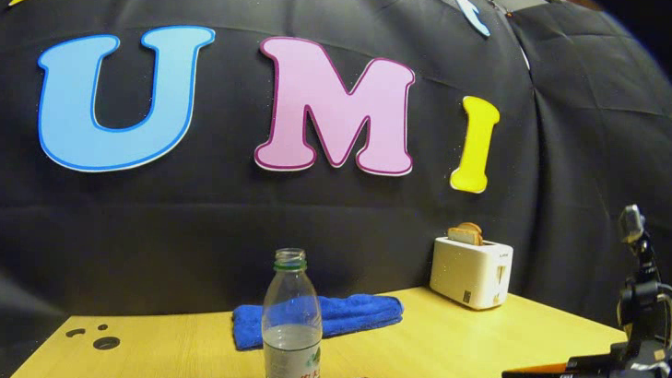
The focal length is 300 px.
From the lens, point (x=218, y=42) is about 11.9 inches away.
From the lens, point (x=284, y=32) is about 13.2 inches away.
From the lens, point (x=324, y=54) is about 14.1 inches away.
